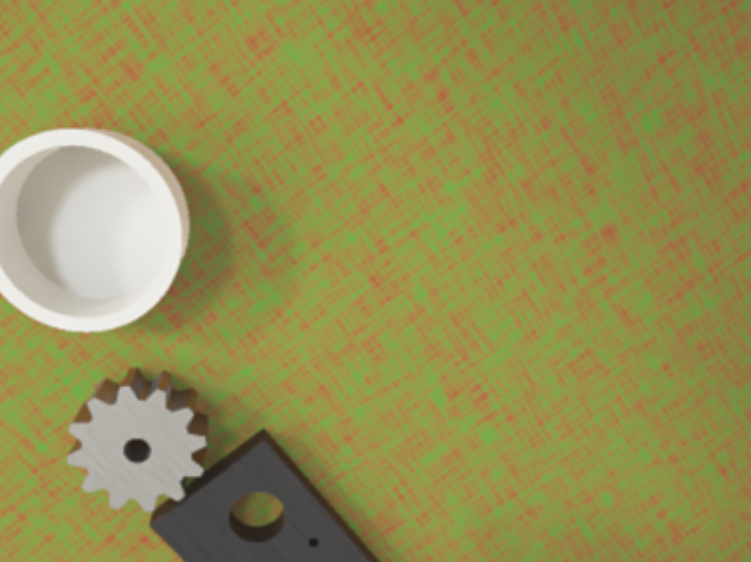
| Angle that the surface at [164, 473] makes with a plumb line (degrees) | 90 |
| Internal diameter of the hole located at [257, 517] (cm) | 2.3 |
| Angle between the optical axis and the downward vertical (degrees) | 15 |
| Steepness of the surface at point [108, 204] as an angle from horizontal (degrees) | 0 |
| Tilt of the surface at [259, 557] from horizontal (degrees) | 0 |
